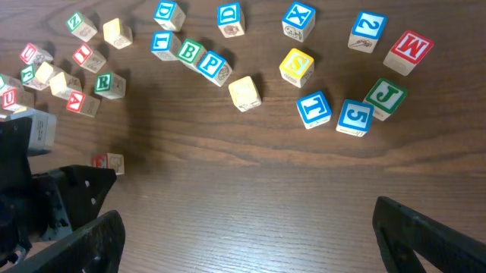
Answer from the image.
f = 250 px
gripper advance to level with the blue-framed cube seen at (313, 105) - 7.4 inches
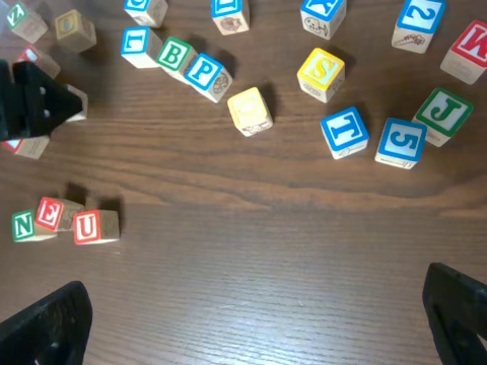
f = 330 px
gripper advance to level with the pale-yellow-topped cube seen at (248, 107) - 8.6 inches
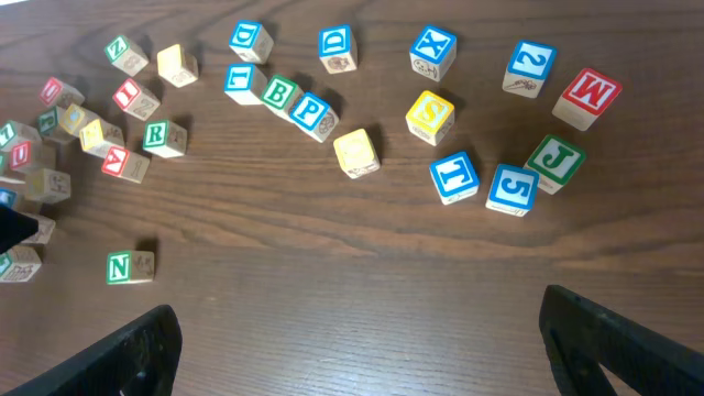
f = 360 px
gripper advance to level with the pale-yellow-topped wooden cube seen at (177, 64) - 13.2 inches
